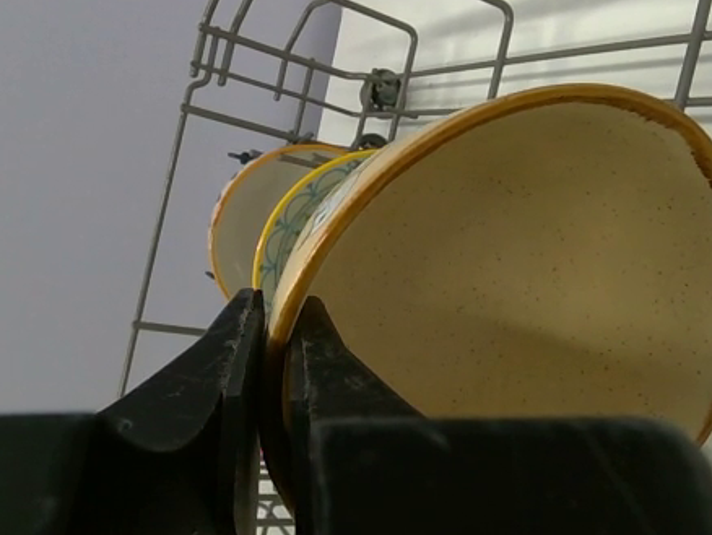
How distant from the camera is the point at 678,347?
7.20 inches

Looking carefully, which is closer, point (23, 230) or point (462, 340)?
point (462, 340)

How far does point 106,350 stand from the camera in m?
0.564

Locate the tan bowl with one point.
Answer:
[534,274]

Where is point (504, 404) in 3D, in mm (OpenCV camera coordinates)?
(38, 35, 171)

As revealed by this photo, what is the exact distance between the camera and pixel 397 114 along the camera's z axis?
1.374 feet

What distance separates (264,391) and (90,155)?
0.500m

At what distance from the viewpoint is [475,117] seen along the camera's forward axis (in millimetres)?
124

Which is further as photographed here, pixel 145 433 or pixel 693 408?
pixel 693 408

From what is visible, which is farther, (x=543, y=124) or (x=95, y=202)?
(x=95, y=202)

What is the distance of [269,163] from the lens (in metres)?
0.348

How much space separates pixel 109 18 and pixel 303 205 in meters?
0.337

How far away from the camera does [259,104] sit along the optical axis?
58.5cm

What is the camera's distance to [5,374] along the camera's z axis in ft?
1.732

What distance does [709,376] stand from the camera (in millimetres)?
187

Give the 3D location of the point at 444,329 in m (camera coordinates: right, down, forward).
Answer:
(0.022, 0.015, 0.162)

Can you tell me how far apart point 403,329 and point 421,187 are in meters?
0.036

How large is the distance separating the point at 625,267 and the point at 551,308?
0.022m
